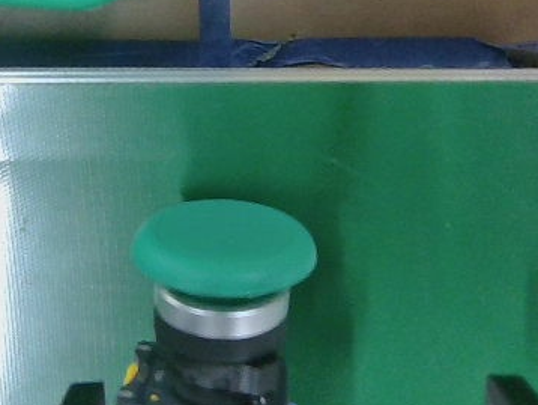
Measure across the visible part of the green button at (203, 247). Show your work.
Physical span ≈ 4.0 cm
Opposite edges: (134, 244), (316, 253)
Span in the image = sqrt((316 - 134)^2 + (253 - 244)^2) = 182 px
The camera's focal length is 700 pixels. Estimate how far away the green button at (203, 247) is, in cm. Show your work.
Depth = focal length * physical span / span in the image = 700 * 4.0 / 182 = 15.4 cm
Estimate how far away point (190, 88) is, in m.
0.160
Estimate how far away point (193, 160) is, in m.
0.164
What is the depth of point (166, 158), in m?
0.164
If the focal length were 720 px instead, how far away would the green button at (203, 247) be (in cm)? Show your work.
Depth = focal length * physical span / span in the image = 720 * 4.0 / 182 = 15.8 cm
